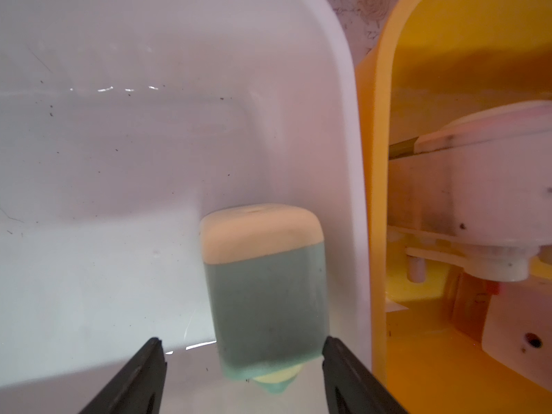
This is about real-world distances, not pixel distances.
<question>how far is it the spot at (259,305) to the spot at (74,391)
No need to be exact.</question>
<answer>about 16 cm</answer>
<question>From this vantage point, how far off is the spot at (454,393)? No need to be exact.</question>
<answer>about 18 cm</answer>
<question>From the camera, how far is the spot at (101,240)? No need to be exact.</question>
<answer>about 14 cm</answer>
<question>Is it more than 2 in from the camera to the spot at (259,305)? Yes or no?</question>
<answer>yes</answer>
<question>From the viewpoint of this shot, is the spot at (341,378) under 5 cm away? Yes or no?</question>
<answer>no</answer>
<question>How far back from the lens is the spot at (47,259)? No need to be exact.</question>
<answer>about 13 cm</answer>
